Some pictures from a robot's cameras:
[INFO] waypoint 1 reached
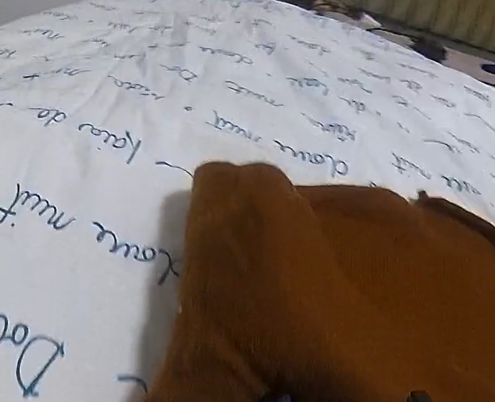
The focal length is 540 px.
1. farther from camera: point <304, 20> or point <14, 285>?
Point <304, 20>
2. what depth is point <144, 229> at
24.5 centimetres
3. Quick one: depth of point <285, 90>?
42.9 centimetres
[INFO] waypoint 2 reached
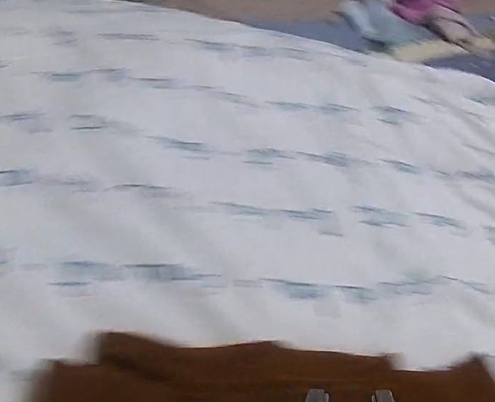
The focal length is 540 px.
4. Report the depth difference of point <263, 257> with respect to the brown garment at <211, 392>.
8.9 centimetres
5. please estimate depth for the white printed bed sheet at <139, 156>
37.0 centimetres
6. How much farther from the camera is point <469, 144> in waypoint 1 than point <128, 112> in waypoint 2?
10.6 centimetres
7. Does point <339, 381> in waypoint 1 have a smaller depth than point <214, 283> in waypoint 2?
Yep
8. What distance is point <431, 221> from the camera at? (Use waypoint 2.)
41.1 centimetres
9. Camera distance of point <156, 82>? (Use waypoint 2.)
43.9 centimetres
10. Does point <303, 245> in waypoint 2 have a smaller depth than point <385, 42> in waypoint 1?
Yep
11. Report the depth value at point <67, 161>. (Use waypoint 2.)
34.4 centimetres
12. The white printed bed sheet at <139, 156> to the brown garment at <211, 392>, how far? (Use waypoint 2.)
18.1 centimetres
